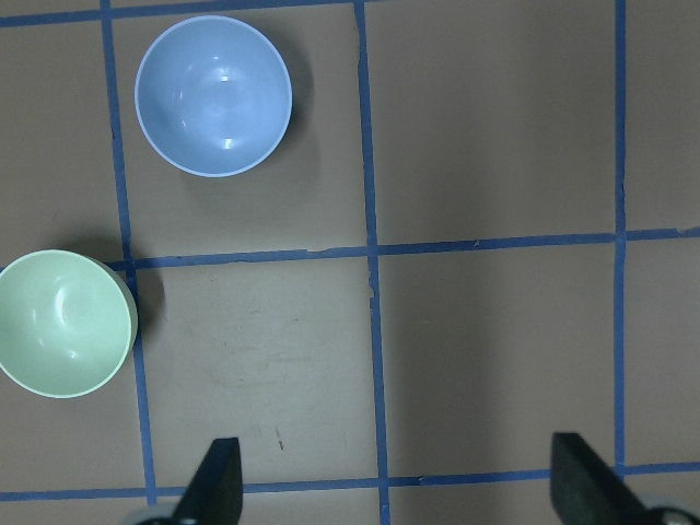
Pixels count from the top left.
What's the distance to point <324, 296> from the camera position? ~505 millimetres.
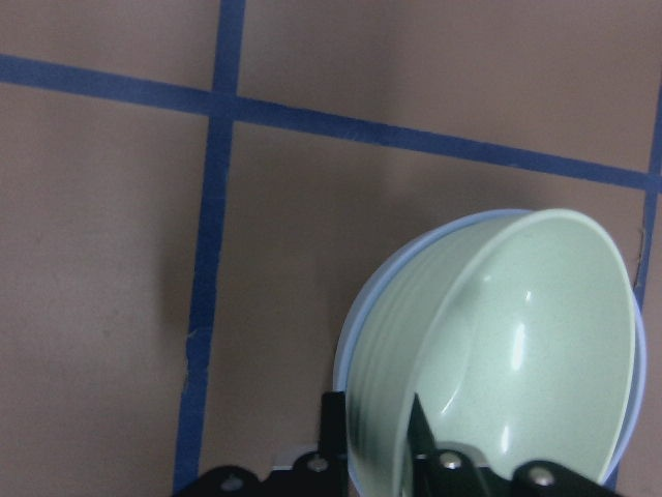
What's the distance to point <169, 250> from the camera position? ~195 millimetres.
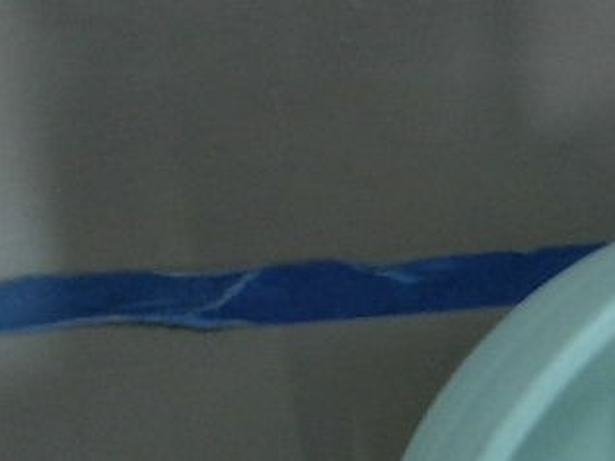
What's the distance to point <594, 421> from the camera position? ~154 millimetres.
